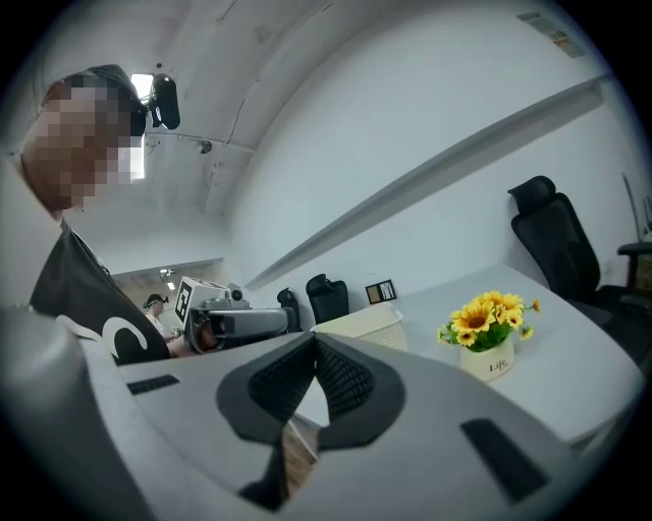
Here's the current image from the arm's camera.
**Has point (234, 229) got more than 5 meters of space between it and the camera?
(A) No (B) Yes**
(A) No

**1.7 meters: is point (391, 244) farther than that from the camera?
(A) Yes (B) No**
(B) No

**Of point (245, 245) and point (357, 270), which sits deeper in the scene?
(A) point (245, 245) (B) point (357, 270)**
(A) point (245, 245)

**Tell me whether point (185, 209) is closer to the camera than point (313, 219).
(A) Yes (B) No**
(B) No

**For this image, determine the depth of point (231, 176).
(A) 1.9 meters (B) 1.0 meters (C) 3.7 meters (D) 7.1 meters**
(A) 1.9 meters

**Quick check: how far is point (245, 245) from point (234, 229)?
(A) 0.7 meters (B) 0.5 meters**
(B) 0.5 meters

